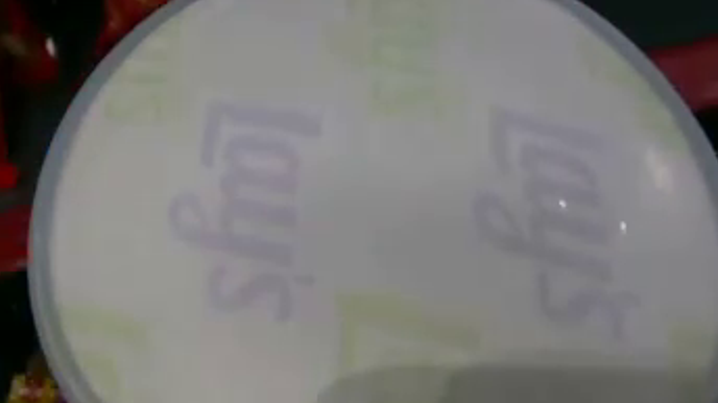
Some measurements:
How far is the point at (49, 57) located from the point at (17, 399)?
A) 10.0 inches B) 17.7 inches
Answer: B)
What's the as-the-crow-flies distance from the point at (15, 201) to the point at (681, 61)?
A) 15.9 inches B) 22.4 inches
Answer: A)
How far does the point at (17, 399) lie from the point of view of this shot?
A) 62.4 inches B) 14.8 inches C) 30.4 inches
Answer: C)
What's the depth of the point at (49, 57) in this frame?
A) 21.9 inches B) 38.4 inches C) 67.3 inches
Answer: A)
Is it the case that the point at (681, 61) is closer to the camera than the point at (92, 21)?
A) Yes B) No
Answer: A)
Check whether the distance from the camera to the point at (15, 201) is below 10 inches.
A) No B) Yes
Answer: A)
